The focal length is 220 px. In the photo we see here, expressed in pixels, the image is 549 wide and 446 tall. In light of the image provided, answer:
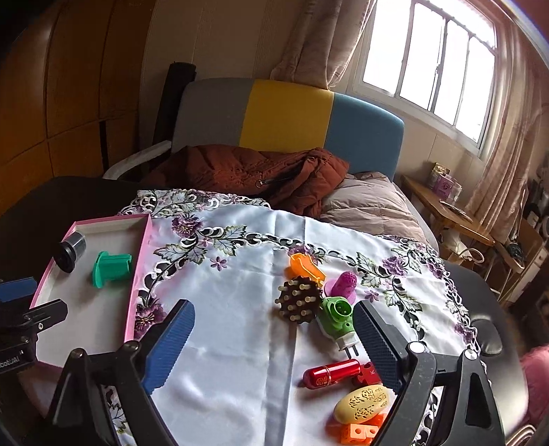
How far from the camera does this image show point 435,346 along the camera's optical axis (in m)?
0.24

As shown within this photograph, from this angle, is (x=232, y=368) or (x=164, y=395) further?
(x=232, y=368)

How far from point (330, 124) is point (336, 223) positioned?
0.52 m

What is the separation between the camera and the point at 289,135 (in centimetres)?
90.2

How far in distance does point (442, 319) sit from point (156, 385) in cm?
46.6

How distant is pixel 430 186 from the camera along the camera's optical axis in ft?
3.60

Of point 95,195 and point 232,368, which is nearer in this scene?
point 232,368

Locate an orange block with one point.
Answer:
(358, 432)

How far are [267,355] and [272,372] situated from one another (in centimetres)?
2.3

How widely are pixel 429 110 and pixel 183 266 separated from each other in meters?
1.58

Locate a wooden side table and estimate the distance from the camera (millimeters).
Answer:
(446, 210), 803 millimeters

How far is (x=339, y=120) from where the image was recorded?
0.86m

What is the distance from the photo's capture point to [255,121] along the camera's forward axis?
901mm

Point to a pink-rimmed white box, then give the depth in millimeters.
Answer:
[140, 251], 277 millimeters

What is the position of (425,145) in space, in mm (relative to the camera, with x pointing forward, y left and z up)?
(1059, -951, 517)

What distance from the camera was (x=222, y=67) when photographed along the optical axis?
997 millimetres

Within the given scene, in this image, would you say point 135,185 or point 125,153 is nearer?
point 135,185

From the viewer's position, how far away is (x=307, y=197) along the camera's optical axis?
677 millimetres

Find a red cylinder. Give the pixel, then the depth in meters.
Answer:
(332, 373), 0.189 meters

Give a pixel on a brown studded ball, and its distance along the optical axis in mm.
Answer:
[299,300], 260 mm

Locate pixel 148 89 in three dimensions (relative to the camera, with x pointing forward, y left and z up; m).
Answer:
(1.084, 0.854, 0.942)

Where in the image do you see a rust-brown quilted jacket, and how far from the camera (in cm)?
[246,175], 72.7 cm

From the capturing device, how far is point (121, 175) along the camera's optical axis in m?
0.69
